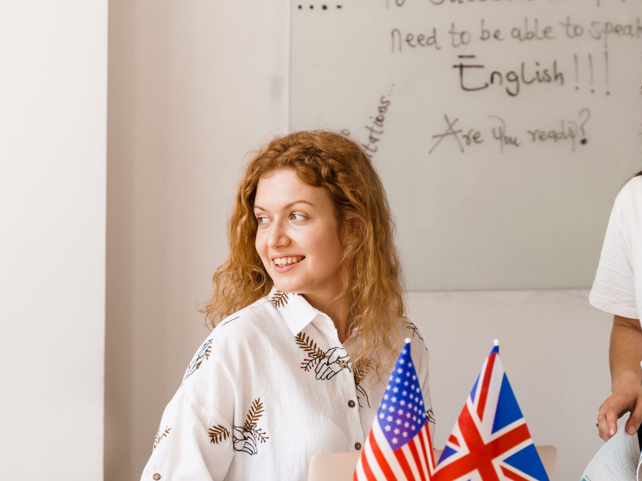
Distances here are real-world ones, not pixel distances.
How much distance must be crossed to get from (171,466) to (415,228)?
4.09 feet

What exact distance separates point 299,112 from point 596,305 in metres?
0.89

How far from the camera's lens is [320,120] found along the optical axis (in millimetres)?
2381

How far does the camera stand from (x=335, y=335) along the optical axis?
4.96 feet

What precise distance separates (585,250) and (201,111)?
3.57ft

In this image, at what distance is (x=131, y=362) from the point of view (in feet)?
7.58

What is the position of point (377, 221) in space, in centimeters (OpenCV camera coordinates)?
(9, -3, 157)

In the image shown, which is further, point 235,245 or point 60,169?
point 60,169

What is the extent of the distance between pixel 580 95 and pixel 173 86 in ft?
3.54

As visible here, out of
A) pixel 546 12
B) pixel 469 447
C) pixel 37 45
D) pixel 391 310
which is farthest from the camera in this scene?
pixel 546 12

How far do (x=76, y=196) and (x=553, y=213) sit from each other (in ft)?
4.05

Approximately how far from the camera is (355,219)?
1.56 m

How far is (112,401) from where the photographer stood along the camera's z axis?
2303mm

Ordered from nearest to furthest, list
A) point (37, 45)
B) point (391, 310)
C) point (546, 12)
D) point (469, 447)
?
1. point (469, 447)
2. point (391, 310)
3. point (37, 45)
4. point (546, 12)

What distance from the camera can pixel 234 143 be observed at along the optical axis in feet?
7.70

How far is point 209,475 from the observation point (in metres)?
1.36

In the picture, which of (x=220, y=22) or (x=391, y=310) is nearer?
(x=391, y=310)

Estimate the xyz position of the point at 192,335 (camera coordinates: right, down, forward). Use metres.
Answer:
(-0.31, 0.23, 2.34)

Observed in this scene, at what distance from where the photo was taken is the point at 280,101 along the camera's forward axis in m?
2.37

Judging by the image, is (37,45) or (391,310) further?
(37,45)

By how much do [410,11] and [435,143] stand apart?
338mm

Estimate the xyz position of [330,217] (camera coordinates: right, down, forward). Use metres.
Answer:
(0.02, -0.04, 1.53)

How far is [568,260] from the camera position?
8.40 ft
